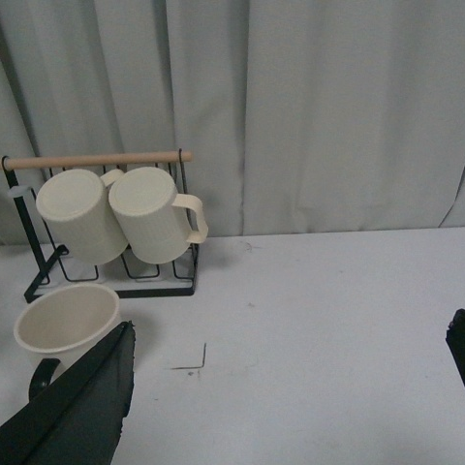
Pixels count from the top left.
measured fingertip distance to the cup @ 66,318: 14.4 in
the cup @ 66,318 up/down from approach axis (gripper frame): down by 8.1 in
